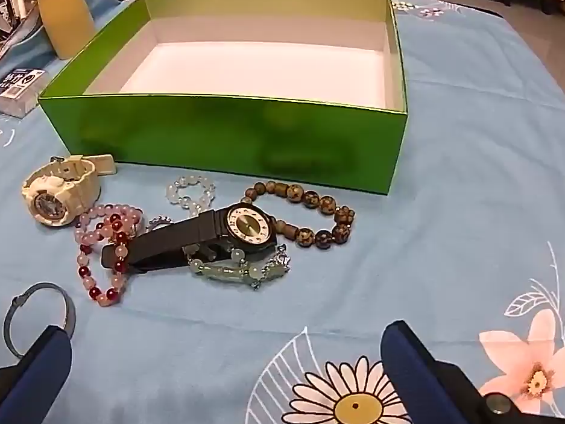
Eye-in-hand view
How far is it from the black watch @ column 205, row 237 over to the green-rimmed box @ column 282, row 82?
A straight line from the black watch @ column 205, row 237 to the green-rimmed box @ column 282, row 82 would be 19.6 centimetres long.
Which has the lower depth value, the black watch @ column 205, row 237 or the green-rimmed box @ column 282, row 82?
Between the black watch @ column 205, row 237 and the green-rimmed box @ column 282, row 82, the lens is nearest to the black watch.
the black watch @ column 205, row 237 broader than 1 centimetre
(Y/N)
Y
How long is the black watch @ column 205, row 237 at its longest point?
Along its longest axis, the black watch @ column 205, row 237 measures 9.5 centimetres.
